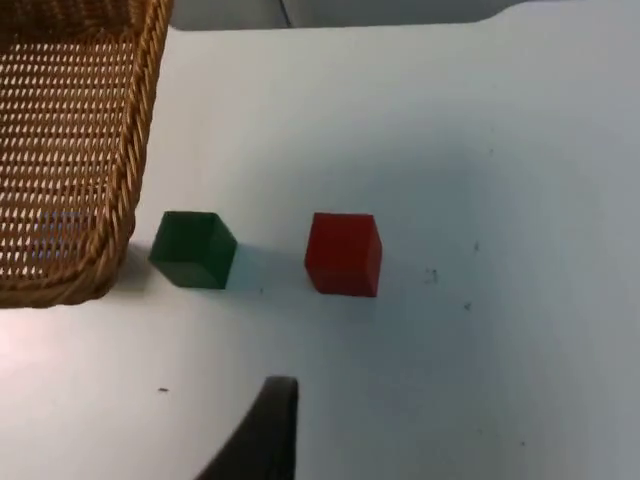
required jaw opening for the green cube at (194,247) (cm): 6.8
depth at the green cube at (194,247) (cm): 49.2
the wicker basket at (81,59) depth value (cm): 44.4
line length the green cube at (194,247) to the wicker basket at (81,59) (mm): 160
